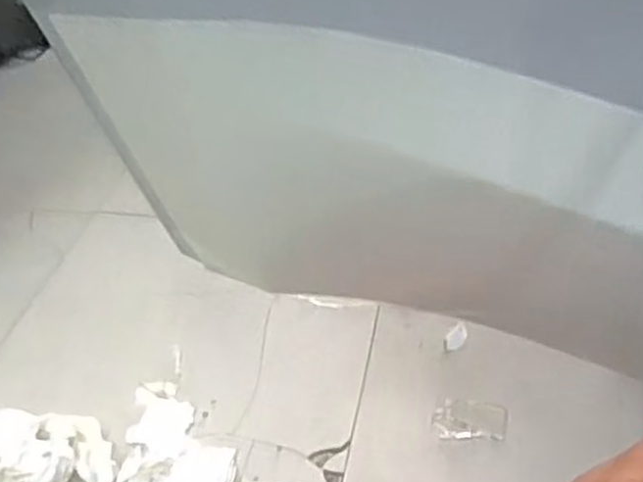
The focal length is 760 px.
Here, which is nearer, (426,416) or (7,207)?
(426,416)

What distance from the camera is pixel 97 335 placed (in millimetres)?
1323

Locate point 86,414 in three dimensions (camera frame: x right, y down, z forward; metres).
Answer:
(-0.338, 0.258, 1.153)

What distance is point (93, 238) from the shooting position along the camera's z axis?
60.85 inches

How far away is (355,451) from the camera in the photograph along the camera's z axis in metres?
1.084

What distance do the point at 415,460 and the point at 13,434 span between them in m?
0.557

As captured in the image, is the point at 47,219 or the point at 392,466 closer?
the point at 392,466

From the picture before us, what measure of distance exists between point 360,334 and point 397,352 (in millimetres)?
77

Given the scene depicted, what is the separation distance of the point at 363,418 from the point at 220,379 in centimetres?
24.5

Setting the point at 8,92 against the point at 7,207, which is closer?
the point at 7,207

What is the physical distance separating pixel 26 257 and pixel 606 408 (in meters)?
1.087

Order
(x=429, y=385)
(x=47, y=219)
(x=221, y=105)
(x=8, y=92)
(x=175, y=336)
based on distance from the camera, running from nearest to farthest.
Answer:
(x=221, y=105), (x=429, y=385), (x=175, y=336), (x=47, y=219), (x=8, y=92)

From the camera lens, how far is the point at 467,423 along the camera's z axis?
1.091 m

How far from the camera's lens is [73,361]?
128.1 cm

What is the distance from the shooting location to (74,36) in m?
0.496

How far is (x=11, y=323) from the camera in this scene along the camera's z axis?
1.361m

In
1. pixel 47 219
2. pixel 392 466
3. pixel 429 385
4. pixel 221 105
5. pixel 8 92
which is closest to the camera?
pixel 221 105

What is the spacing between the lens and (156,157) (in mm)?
558

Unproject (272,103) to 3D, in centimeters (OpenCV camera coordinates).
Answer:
(-3.5, -10.5, 61.4)

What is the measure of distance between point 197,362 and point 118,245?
366 millimetres

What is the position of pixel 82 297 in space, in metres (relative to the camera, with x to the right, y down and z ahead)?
(-0.410, 0.104, 1.403)

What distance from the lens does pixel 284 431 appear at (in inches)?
44.48

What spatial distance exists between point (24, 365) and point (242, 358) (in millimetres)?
339
